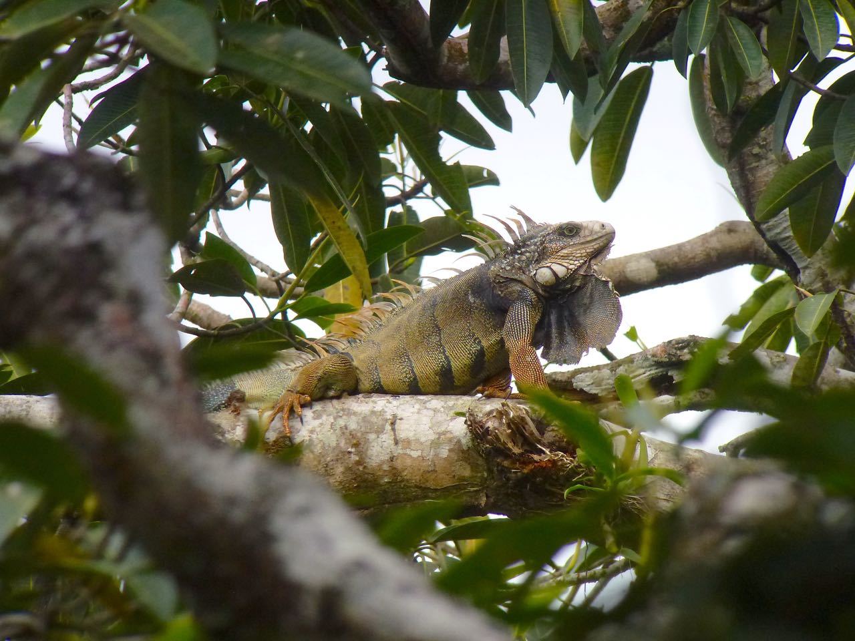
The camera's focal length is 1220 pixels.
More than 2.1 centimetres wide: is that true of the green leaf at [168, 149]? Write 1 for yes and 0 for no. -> 1
